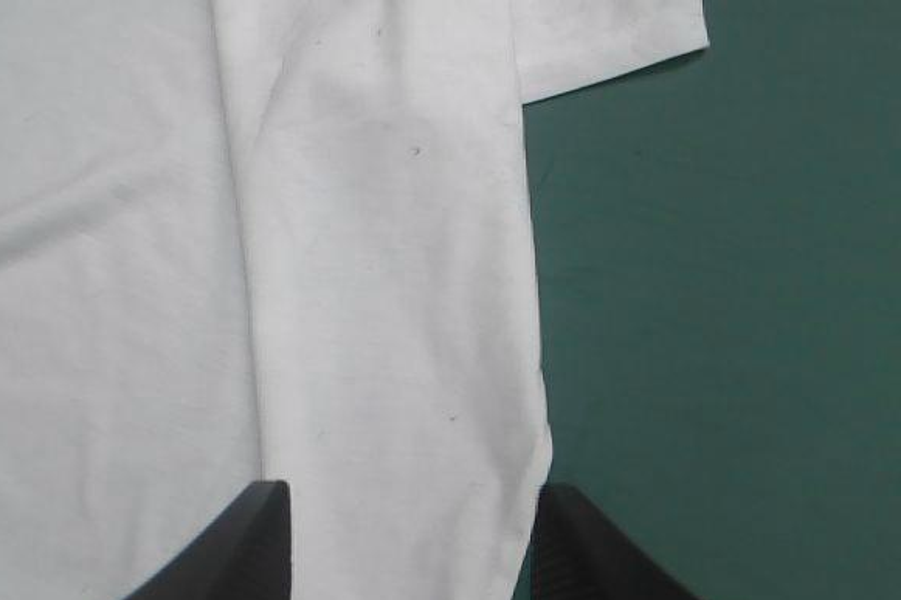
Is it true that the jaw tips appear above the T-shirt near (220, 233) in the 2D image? no
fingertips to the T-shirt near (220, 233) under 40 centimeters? yes
